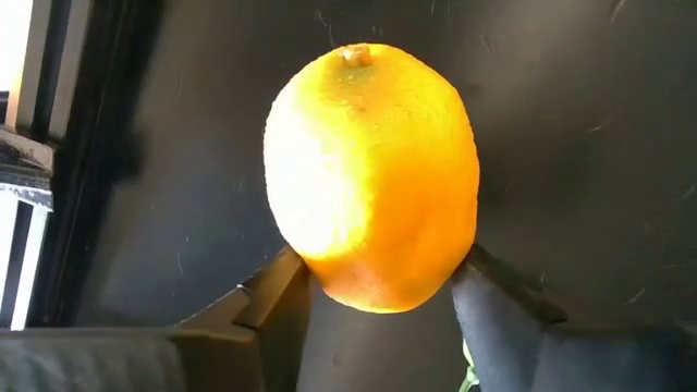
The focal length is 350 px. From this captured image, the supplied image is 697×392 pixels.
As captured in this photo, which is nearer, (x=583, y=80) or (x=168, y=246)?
(x=583, y=80)

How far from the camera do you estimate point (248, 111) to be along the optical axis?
129 millimetres

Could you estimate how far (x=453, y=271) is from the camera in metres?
0.092

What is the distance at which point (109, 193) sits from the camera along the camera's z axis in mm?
152

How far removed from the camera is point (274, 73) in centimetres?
12.3

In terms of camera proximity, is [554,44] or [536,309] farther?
[554,44]

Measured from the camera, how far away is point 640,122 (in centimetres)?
10.8

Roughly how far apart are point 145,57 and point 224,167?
4.9 centimetres

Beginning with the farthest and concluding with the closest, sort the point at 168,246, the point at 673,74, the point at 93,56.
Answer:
the point at 168,246, the point at 93,56, the point at 673,74

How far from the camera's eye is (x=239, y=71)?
0.125 m

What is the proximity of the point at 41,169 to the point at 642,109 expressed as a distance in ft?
0.677

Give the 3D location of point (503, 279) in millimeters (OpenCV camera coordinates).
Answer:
(34, 18, 79)

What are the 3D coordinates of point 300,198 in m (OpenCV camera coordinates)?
(-0.012, 0.000, 0.080)

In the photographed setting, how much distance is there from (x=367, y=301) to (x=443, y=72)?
7.6 centimetres

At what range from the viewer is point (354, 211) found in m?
0.074

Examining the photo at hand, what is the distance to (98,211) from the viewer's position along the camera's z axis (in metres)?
0.156

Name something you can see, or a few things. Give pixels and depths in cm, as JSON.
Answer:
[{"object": "orange-yellow lemon", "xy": [370, 173], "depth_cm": 7.2}]

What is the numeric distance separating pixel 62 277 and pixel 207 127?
0.105m
